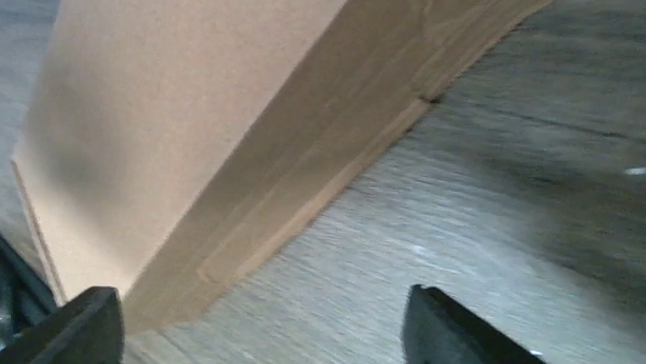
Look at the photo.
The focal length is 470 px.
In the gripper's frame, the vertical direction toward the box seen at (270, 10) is up.
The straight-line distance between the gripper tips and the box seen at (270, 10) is 6.0 centimetres.
